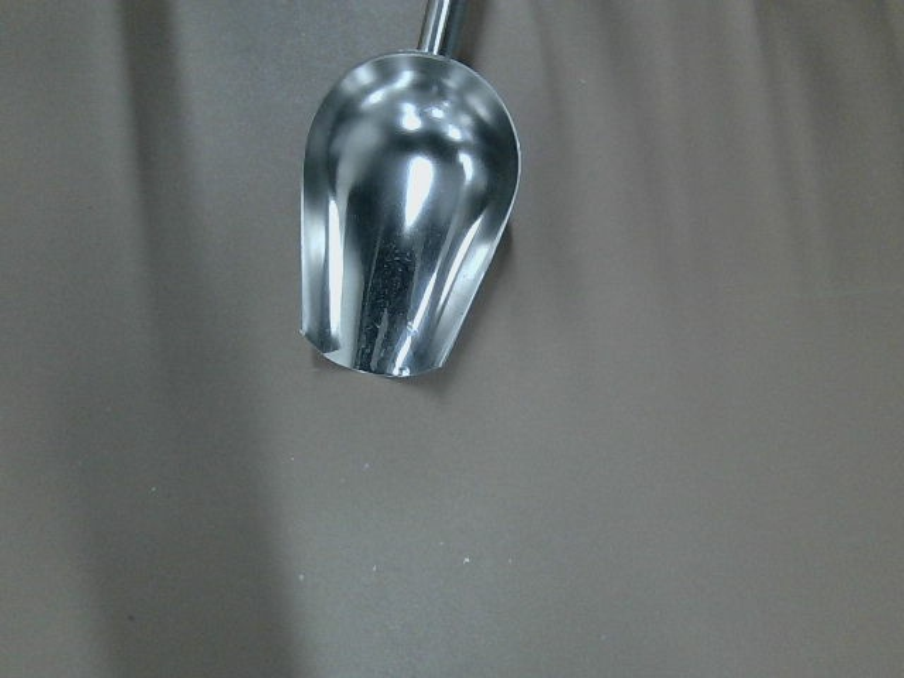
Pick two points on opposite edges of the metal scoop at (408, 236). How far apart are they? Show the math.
True size ≈ 14.7 cm
Endpoints: (404, 376), (415, 52)
Apparent size = √((415 − 404)² + (376 − 52)²) = 324 px
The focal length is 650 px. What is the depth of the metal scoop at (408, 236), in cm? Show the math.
Distance from the camera = focal length × true size / apparent size = 650 × 14.7 / 324 = 29.5 cm
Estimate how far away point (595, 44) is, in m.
0.346
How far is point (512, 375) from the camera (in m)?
0.337
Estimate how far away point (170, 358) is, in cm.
31.7
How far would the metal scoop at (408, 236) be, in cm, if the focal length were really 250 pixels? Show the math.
Distance from the camera = focal length × true size / apparent size = 250 × 14.7 / 324 = 11.3 cm
